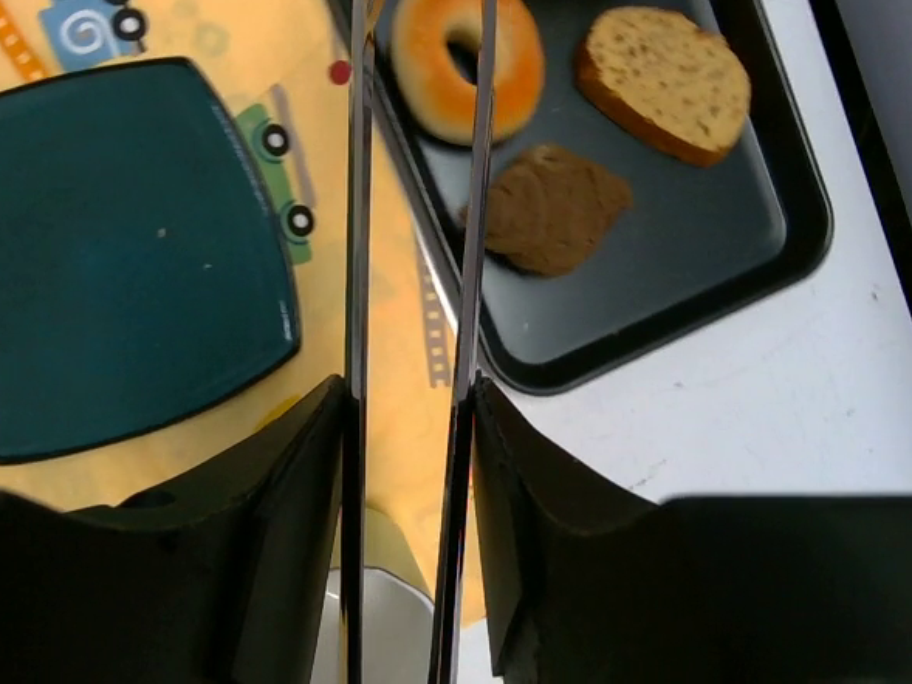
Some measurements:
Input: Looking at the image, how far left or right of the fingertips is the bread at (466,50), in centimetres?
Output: 2.2 cm right, roughly.
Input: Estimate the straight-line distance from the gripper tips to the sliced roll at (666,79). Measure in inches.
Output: That's about 11.7 in.
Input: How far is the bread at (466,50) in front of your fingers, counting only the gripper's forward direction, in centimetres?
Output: The bread at (466,50): 24.6 cm.
